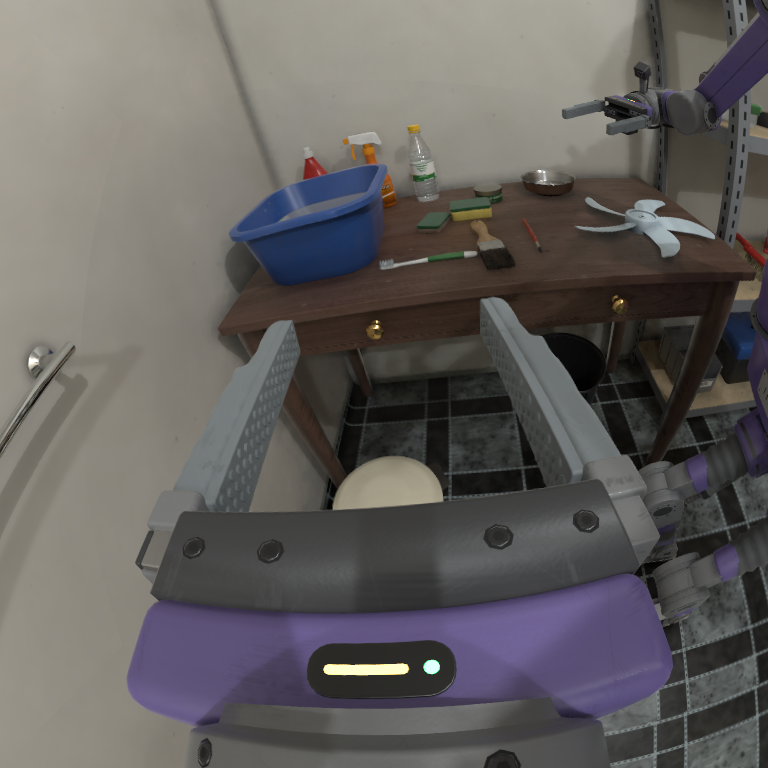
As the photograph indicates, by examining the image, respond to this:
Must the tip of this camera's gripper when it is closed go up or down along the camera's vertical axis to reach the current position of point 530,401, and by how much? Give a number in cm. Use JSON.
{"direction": "down", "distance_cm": 3.0}

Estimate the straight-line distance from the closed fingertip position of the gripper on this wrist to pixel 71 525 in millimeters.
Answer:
518

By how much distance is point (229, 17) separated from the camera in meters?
0.665

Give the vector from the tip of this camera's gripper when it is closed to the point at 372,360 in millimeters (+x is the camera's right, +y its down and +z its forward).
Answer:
(-48, -68, 1378)

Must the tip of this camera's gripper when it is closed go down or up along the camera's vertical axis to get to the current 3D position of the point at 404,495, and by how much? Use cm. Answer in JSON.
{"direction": "down", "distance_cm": 26.0}

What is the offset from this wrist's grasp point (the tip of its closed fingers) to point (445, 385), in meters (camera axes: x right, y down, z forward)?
(0.244, 0.031, 1.366)

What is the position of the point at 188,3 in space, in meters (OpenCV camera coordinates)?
(-0.493, -0.960, 0.541)

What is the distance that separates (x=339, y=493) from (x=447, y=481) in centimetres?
24.5

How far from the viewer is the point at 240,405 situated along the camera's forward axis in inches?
4.41

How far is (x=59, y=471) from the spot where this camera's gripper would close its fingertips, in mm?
498

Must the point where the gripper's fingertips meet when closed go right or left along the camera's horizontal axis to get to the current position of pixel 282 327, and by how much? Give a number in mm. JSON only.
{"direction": "left", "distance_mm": 44}

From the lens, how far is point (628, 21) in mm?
552

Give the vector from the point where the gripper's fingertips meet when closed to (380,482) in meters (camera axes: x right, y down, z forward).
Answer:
(-0.009, 0.241, 0.662)

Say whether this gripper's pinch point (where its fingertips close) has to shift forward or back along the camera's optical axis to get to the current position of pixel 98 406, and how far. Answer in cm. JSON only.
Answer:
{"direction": "forward", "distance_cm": 29.1}

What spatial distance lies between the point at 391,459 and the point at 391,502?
12.3cm

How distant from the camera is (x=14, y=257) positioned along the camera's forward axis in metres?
0.313

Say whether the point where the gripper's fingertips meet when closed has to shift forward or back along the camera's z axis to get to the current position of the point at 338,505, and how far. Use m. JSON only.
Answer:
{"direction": "forward", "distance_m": 0.661}

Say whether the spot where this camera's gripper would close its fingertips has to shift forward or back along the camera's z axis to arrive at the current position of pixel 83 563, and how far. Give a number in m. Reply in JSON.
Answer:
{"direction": "forward", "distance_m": 0.213}

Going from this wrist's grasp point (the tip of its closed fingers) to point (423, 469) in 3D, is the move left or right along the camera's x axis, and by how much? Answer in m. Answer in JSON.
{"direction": "right", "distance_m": 0.087}

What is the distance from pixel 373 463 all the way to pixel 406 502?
142mm
